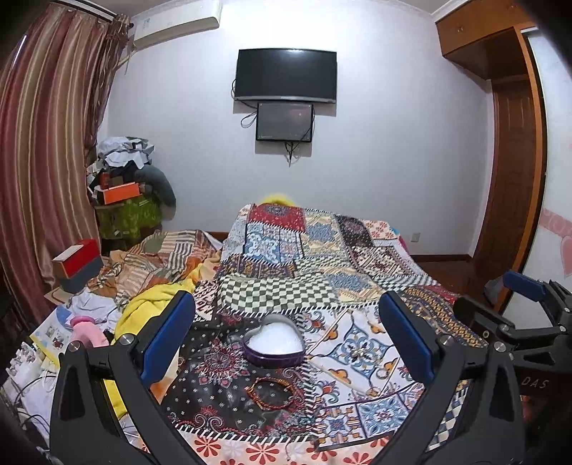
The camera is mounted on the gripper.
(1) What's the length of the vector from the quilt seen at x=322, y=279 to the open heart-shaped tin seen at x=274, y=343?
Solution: It's about 25 cm.
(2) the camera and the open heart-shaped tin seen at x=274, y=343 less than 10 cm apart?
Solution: nope
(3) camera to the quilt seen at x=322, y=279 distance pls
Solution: Depth: 53 cm.
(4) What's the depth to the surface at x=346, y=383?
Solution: 27 cm from the camera.
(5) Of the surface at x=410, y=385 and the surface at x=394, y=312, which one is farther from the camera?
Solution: I'd go with the surface at x=410, y=385.
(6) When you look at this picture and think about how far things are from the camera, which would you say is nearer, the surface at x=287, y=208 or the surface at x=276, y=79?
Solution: The surface at x=287, y=208 is closer to the camera.
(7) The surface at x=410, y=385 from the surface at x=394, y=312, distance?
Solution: Straight line: 28 cm.
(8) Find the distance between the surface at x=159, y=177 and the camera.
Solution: Roughly 144 cm.
